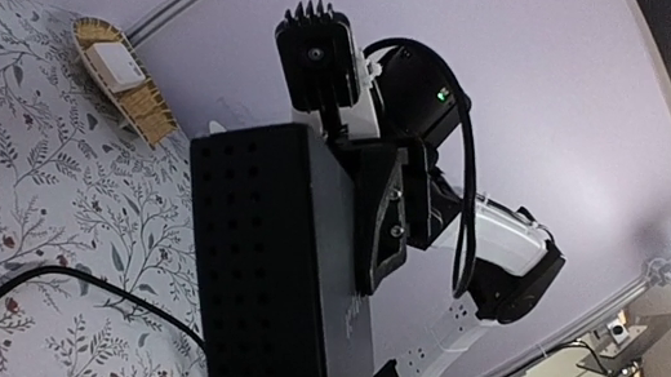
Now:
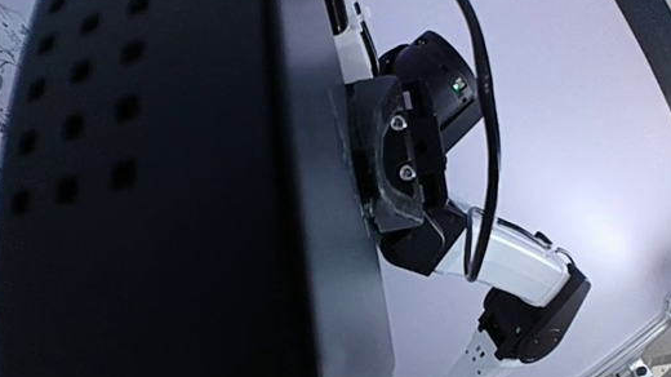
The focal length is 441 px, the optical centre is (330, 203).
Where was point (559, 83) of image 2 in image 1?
[548, 53]
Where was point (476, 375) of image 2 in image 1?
[458, 331]
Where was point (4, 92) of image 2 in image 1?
[26, 85]
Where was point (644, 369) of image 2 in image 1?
[621, 329]
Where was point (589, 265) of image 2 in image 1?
[570, 228]
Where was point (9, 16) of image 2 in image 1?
[21, 5]
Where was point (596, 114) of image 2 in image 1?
[584, 84]
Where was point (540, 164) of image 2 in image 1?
[526, 130]
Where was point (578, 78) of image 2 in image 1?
[568, 48]
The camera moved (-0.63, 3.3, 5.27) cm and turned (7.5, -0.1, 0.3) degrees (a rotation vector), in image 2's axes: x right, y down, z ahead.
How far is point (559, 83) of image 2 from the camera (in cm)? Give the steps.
In image 1: (548, 53)
Lens distortion: too large to triangulate
Depth ≈ 75.7 cm
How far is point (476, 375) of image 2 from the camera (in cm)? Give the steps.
In image 1: (458, 331)
Lens distortion: too large to triangulate
Depth ≈ 48.3 cm
